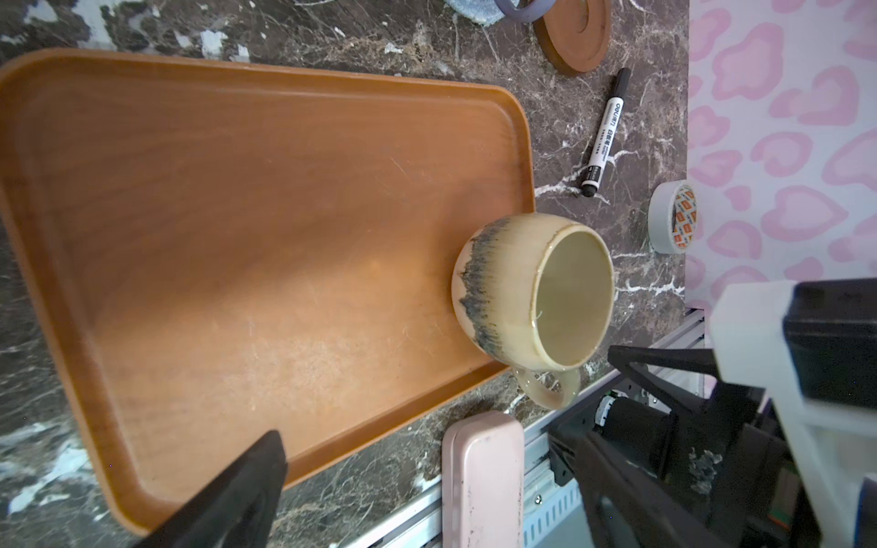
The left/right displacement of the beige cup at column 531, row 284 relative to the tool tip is 56 millimeters to the right.
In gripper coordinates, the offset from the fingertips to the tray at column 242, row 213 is 103 millimeters to the left, 39 millimeters up and 104 millimeters forward.
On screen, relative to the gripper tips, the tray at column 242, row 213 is higher.
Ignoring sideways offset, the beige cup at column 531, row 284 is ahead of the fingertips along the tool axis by 84 millimeters.
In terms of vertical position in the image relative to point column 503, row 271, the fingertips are further down.
